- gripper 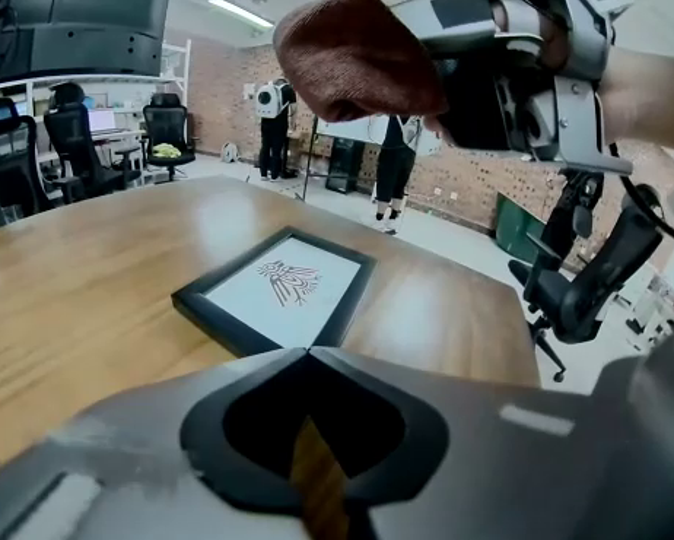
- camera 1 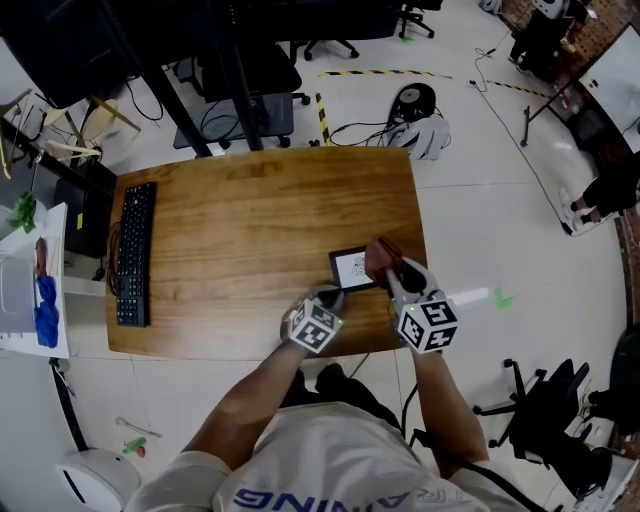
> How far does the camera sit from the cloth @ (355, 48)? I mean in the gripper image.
Roughly 7.5 cm.
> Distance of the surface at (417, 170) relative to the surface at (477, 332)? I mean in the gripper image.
My estimate is 339.9 cm.
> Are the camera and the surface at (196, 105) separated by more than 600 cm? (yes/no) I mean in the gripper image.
No
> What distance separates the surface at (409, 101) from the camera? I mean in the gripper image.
Looks like 9.6 cm.
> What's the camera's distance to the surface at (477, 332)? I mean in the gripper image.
That's 19.3 cm.
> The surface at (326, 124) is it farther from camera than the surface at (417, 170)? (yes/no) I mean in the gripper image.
No
